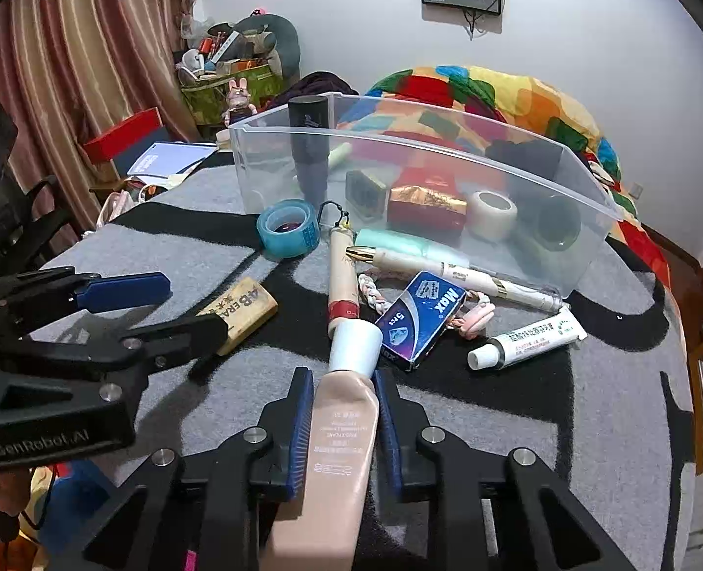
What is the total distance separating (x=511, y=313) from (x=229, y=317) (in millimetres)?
153

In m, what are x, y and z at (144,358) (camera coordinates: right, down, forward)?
(-0.070, 0.024, 0.083)

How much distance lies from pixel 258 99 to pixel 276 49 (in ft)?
1.17

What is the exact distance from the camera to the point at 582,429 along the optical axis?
10.5 centimetres

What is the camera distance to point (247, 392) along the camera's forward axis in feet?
0.39

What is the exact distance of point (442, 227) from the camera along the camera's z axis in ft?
0.58

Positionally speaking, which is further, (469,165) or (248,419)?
(469,165)

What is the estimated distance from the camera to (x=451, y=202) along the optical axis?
0.533ft

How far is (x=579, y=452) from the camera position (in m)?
0.10

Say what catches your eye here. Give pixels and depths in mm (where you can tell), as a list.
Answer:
- patchwork quilt (516, 96): 629 mm
- beige cosmetic tube (341, 449): 86 mm
- red band (344, 310)

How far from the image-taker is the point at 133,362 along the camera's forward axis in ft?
0.26

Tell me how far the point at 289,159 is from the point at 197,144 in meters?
0.81

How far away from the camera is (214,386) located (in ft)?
0.40

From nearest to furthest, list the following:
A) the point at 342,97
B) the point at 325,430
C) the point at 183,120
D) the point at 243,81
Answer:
the point at 325,430 < the point at 342,97 < the point at 243,81 < the point at 183,120

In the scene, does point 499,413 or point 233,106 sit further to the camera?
point 233,106

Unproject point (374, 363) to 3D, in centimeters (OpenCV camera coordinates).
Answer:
(0.9, 3.1, 11.7)

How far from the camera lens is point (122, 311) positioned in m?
0.15

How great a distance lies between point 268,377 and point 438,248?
0.12 m
